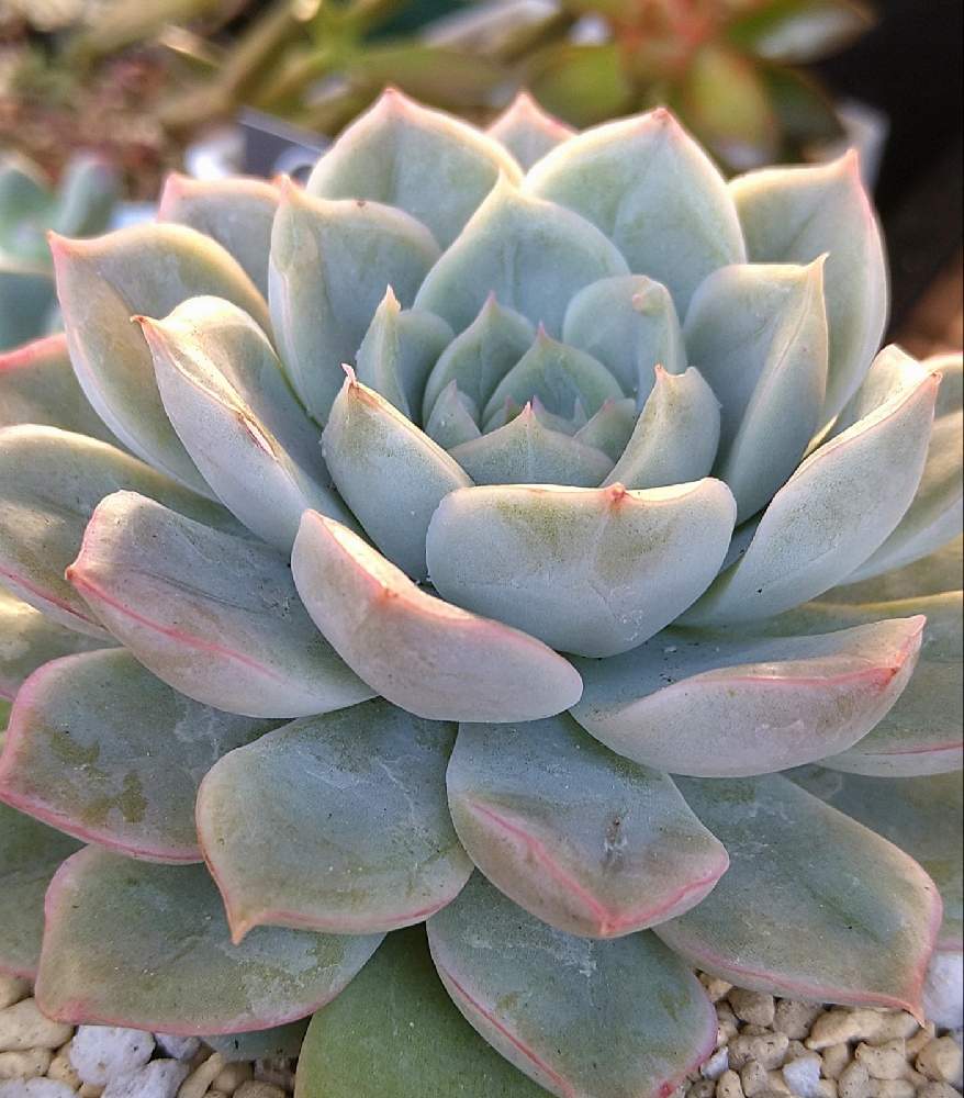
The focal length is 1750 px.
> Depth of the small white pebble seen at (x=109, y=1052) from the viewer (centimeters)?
20.8
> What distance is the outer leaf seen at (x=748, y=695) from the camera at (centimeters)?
18.5
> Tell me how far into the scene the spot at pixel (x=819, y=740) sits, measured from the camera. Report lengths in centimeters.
18.9
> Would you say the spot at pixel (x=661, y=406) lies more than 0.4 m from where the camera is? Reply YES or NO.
NO
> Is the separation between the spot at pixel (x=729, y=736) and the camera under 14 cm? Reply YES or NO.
NO
